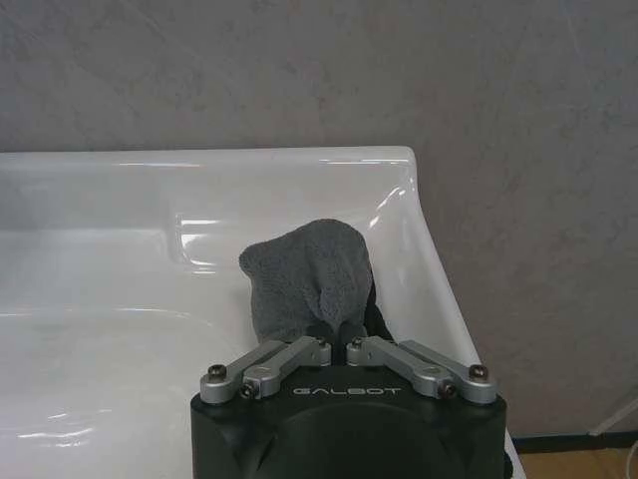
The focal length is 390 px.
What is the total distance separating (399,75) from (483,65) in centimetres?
7.0

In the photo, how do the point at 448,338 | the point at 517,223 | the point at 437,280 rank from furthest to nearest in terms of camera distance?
the point at 517,223 → the point at 437,280 → the point at 448,338

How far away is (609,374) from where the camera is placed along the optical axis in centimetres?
70.3

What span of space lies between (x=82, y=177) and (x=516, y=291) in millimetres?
530

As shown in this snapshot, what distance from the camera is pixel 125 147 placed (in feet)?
1.124

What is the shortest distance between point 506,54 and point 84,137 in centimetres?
36.1

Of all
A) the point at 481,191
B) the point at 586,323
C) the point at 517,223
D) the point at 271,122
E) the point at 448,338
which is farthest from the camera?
the point at 586,323

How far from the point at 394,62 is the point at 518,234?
26.3 cm

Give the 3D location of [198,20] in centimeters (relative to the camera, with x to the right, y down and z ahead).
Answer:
(-8.4, -16.2, 28.0)

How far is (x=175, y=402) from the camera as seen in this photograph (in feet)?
0.871

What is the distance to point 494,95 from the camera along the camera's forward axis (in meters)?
0.334

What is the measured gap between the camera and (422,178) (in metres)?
0.389

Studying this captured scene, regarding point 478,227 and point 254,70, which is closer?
point 254,70

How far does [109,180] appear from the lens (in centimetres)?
33.5

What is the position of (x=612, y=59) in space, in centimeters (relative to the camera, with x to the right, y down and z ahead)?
(24.7, -15.3, 31.9)

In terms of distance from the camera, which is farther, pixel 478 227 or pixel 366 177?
pixel 478 227

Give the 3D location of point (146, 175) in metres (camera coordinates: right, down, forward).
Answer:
(-0.146, -0.059, 0.335)

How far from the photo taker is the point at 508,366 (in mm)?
666

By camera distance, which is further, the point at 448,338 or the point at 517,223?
the point at 517,223

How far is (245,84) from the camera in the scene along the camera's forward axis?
0.313m

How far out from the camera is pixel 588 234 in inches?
18.05

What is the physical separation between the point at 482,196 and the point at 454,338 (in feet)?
0.723

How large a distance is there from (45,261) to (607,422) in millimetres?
1132
